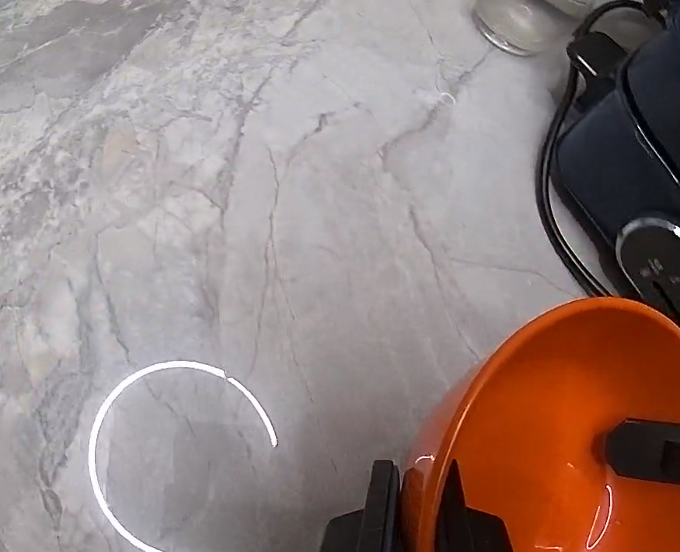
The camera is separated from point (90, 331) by 8.5 inches.
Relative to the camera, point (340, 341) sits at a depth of 9.6 inches.
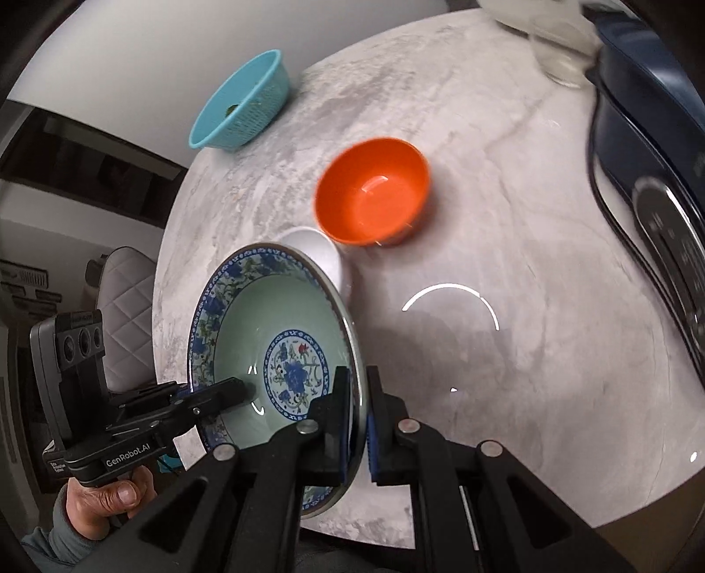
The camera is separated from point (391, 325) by 9.7 inches.
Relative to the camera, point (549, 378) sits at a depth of 6.7 inches.
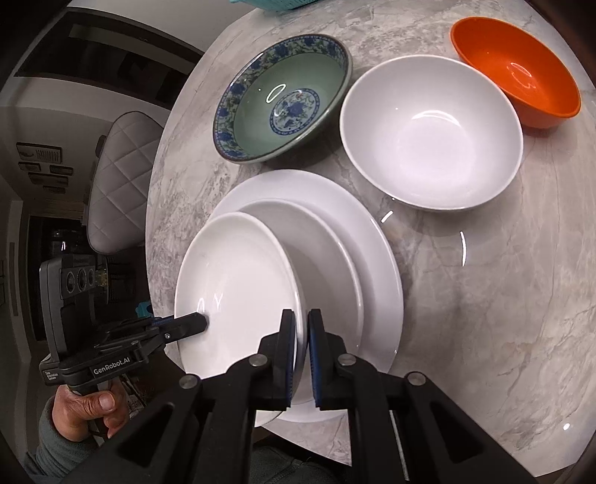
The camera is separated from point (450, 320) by 5.0 inches.
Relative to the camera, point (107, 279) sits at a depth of 85.9 inches.
